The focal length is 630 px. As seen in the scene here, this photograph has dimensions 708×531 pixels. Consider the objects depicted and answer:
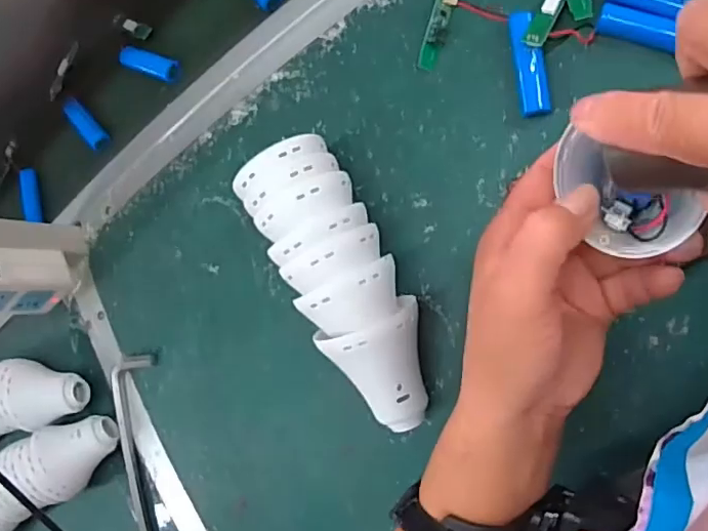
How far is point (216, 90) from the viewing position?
0.474 meters

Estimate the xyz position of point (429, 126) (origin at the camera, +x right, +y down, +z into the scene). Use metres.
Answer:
(0.048, -0.090, 0.400)

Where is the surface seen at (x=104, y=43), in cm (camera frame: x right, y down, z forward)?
(-23.6, -20.1, 53.0)

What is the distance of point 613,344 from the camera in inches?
13.83

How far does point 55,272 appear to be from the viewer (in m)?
0.480

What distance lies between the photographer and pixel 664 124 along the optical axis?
16.9 centimetres

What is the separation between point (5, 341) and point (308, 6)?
46.3 centimetres

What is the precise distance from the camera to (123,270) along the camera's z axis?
0.512 metres

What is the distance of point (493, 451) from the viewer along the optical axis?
0.823 feet

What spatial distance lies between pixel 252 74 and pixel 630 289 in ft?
1.056

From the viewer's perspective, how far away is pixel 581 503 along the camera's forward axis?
0.252 metres

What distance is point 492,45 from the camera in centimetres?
38.3

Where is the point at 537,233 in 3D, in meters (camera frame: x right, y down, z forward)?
(0.065, -0.011, 0.219)

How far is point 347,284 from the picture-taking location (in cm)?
35.5
